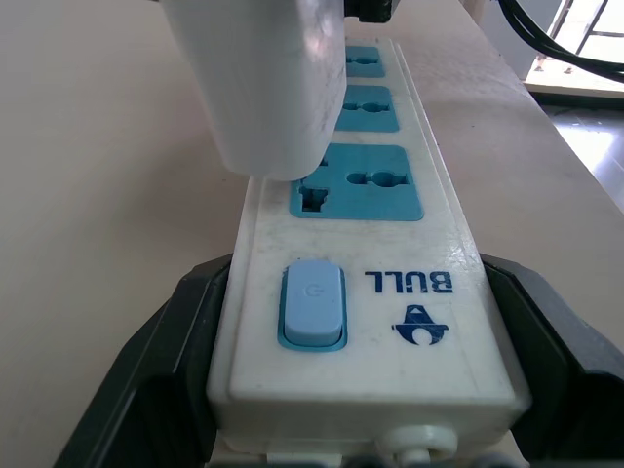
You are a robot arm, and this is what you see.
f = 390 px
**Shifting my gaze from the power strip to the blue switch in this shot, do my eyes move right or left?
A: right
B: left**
B

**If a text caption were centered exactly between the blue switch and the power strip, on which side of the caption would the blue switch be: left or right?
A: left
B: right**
A

